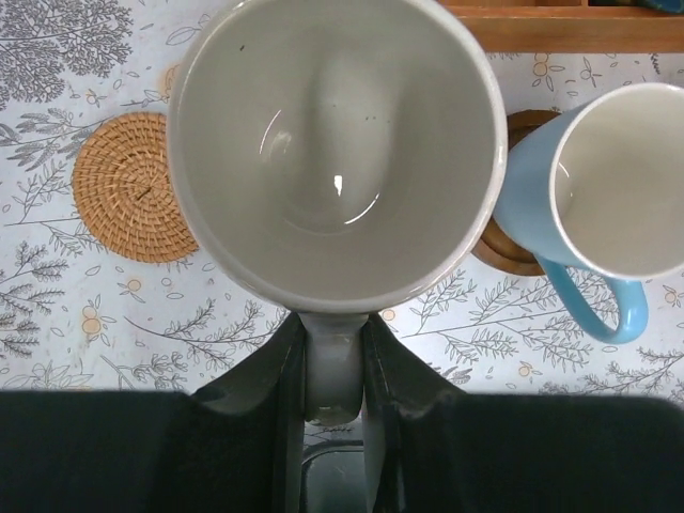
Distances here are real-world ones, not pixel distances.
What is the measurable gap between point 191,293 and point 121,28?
0.179 m

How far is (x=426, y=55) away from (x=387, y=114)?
0.087 ft

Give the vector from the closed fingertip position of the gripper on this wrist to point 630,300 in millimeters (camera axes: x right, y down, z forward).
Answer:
(133, -1, 36)

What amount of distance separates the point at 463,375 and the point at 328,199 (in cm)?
20.6

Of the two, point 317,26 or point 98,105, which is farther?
point 98,105

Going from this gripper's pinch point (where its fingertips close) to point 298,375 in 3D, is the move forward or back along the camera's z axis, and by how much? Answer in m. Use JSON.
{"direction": "back", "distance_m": 0.064}

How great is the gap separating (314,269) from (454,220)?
41 millimetres

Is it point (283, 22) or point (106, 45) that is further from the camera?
point (106, 45)

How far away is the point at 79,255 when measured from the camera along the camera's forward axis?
0.281 meters

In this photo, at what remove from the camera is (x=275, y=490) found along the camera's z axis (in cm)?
6.8

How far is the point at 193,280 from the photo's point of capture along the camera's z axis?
0.933ft

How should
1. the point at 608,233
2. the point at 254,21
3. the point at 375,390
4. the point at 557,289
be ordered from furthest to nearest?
the point at 557,289
the point at 608,233
the point at 254,21
the point at 375,390

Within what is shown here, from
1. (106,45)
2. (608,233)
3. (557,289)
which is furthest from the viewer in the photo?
(106,45)

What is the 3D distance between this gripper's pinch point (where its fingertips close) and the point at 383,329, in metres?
0.035

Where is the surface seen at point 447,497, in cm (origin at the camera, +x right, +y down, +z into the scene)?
(0.8, 1.8, 3.2)

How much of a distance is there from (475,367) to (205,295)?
0.196 metres

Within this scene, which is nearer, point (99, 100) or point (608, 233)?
point (608, 233)

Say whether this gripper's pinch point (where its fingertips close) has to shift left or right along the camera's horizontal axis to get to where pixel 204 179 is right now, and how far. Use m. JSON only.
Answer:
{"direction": "left", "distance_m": 0.031}

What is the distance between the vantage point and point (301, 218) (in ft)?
0.468

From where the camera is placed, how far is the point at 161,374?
290 mm

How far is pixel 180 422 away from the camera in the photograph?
33 millimetres

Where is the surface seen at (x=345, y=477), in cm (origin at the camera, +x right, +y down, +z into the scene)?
(0.1, 15.7, 30.0)

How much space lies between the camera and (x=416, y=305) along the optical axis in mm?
290

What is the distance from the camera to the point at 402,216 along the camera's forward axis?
0.132m

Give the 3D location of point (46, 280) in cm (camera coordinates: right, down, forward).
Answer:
(-20.4, 1.3, 28.2)

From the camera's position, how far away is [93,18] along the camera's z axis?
26.6 centimetres

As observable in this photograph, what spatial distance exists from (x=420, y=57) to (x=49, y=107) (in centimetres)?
27.3
